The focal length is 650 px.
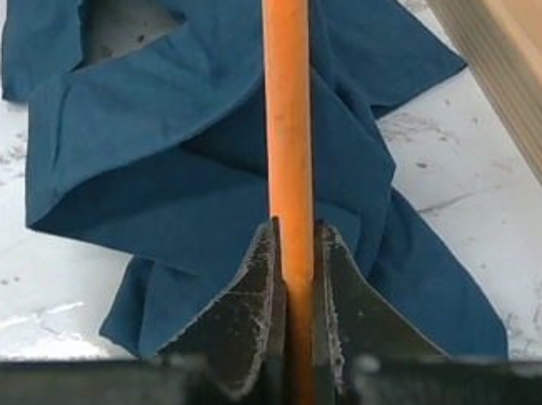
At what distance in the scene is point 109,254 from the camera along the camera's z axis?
37.3 centimetres

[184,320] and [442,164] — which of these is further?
[442,164]

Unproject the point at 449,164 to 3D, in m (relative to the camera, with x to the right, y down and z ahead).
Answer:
(0.118, -0.026, 0.424)

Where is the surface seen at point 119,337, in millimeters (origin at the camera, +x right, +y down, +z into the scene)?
(-75, 67, 336)

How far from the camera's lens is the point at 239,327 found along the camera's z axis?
0.09 meters

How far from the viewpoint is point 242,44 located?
11.43 inches

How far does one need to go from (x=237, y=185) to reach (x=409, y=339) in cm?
21.0

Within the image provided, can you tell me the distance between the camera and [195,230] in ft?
0.98

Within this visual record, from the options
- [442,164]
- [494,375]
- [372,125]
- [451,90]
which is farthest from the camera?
[451,90]

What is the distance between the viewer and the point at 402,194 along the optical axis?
0.41m

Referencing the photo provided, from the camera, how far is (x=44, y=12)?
1.437ft

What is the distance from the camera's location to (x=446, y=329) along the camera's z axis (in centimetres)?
34.9

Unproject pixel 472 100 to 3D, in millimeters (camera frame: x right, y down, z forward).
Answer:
(144, -72, 451)

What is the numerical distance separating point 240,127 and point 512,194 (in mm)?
219

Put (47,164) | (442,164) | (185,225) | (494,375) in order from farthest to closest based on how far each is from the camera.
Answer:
(442,164)
(185,225)
(47,164)
(494,375)

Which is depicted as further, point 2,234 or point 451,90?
point 451,90

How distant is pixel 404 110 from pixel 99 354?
24.7 centimetres

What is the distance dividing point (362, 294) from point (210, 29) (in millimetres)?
230

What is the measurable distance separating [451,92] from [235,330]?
399 millimetres

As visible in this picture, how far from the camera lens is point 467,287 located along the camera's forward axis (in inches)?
14.21

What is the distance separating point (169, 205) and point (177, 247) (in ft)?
0.07

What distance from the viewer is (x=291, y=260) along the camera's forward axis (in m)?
0.11

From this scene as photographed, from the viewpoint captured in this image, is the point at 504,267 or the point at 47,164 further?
the point at 504,267
